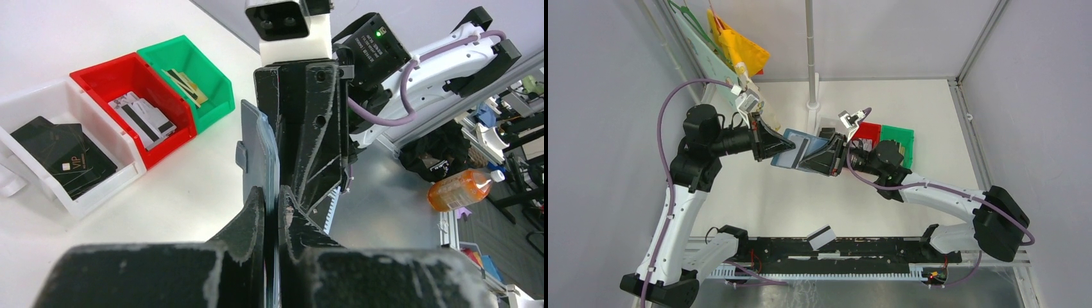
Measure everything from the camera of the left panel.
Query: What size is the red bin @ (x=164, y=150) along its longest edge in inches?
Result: 7.2 in
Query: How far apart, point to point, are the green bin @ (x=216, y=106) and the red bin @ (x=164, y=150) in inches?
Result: 6.0 in
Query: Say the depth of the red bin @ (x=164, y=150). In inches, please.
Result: 18.8 in
